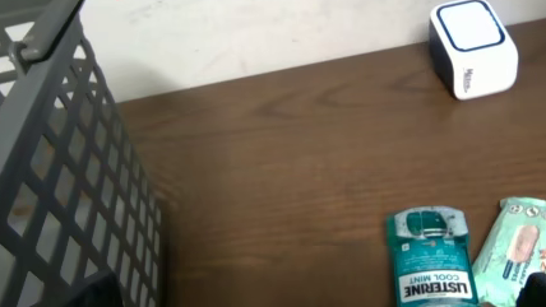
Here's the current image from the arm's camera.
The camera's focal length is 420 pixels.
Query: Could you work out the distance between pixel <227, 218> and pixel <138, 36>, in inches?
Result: Roughly 12.7 in
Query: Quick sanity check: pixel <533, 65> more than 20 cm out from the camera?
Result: Yep
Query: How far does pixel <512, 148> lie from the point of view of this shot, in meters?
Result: Roughly 0.457 m
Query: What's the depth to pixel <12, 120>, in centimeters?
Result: Roughly 20.0 cm
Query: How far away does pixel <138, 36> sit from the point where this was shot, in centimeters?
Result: Roughly 63.0 cm
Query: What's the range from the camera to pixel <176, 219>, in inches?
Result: Roughly 19.5 in
